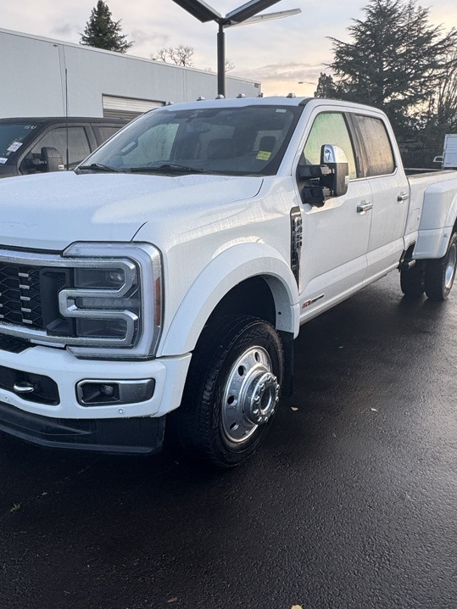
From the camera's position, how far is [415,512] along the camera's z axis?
2.84 metres

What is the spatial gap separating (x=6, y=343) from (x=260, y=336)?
133 centimetres

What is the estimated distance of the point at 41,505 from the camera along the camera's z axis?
277 cm

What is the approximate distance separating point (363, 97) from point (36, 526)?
151 ft

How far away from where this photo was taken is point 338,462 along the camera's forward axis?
3288 millimetres

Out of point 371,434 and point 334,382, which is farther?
point 334,382

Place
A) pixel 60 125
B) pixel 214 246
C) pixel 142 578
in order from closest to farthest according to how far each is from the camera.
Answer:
pixel 142 578, pixel 214 246, pixel 60 125

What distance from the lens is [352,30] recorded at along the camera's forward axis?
45.0 m

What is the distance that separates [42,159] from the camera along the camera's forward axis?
5.18m

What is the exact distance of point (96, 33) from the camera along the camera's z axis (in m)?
46.6

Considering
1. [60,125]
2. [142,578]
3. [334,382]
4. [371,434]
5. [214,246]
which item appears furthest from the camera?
[60,125]

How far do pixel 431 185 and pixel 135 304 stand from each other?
4808 mm

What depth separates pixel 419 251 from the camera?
20.2 feet

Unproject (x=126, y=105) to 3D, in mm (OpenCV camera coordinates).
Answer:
(-3673, -7146, 20137)

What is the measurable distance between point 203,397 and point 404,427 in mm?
1632

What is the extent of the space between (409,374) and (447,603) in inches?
100.0

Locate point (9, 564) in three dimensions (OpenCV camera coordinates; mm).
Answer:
(-950, 1129, 2358)

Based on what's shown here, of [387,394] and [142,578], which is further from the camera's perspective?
[387,394]

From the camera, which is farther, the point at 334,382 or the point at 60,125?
the point at 60,125

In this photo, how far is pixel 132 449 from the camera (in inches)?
98.8

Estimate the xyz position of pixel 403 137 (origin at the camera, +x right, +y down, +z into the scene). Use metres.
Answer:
(13.54, -12.96, 44.96)

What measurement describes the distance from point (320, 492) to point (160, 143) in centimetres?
263

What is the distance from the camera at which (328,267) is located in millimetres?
4083
